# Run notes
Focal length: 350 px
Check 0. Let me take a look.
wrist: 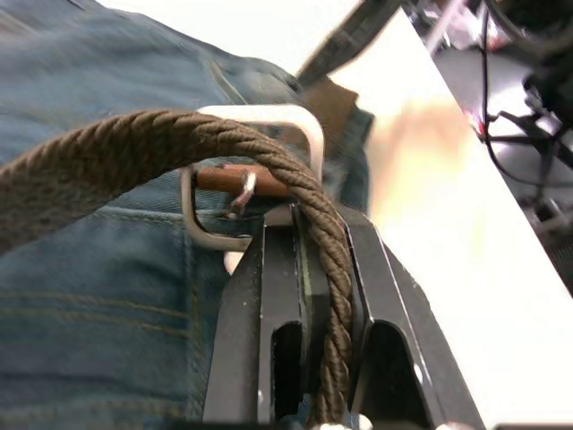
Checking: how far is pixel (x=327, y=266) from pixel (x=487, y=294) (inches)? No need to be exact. 8 inches
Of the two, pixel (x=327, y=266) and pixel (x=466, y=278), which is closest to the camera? Pixel (x=327, y=266)
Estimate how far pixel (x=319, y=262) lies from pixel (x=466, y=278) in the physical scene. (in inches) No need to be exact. 8 inches
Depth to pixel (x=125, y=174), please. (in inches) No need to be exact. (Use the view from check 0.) 3 inches
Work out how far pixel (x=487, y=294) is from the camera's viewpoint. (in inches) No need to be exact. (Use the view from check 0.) 9 inches
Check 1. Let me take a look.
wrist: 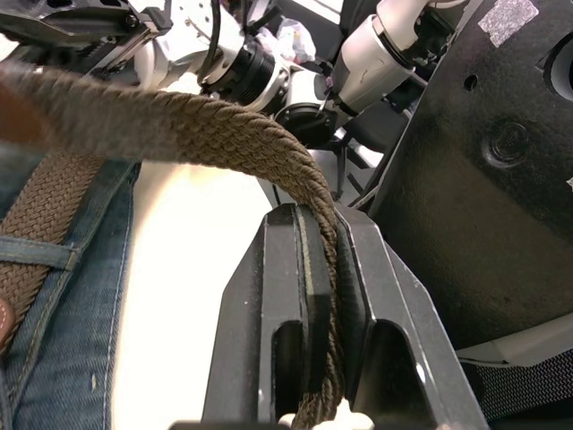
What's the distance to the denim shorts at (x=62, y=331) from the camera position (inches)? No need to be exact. 8 inches
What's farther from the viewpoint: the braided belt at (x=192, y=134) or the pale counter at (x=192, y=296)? The pale counter
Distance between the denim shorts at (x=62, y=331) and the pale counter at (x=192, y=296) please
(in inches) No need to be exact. 3 inches
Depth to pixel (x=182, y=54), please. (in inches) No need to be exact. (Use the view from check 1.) 10 inches
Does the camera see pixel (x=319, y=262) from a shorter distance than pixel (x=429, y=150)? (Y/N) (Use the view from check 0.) Y
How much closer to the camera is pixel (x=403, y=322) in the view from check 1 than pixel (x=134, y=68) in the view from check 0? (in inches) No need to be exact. 7 inches
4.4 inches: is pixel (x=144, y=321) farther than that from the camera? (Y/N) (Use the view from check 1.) Y
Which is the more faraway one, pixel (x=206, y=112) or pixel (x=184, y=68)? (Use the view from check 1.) Pixel (x=184, y=68)
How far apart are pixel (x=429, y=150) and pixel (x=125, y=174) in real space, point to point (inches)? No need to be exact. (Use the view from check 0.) 11 inches
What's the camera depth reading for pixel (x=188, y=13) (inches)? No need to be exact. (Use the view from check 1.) 9 inches
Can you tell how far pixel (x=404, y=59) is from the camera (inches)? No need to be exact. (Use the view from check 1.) 12 inches
